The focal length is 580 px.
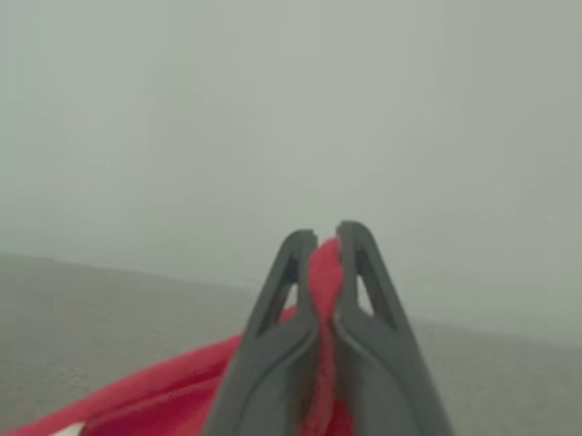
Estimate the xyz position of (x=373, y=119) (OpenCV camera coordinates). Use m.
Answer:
(0.072, -0.087, 0.512)

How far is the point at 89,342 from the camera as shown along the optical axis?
0.37 metres

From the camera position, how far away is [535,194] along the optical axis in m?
0.48

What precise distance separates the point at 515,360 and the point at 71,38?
0.51 meters

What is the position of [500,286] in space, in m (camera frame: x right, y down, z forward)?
(0.187, 0.061, 0.518)

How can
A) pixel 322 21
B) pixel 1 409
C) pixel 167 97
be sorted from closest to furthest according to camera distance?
pixel 1 409
pixel 322 21
pixel 167 97

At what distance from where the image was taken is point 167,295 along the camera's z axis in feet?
1.40

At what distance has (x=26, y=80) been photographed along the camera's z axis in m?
0.63

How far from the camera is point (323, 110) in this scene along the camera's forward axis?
525 millimetres

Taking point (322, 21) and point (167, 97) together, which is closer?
point (322, 21)

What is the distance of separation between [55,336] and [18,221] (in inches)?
14.57

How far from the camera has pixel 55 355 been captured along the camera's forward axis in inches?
13.94

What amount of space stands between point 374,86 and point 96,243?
0.36m

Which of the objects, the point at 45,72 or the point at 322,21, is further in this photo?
the point at 45,72

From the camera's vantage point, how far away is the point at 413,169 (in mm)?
513

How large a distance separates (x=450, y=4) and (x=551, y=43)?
0.09 meters

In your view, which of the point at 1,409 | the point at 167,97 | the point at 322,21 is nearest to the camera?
the point at 1,409

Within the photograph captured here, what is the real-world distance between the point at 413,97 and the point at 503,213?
12.7 centimetres

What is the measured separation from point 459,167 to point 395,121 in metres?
0.07

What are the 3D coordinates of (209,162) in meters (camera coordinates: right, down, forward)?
(-0.081, -0.055, 0.582)

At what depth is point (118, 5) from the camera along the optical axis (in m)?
0.56

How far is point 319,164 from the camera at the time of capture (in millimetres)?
542
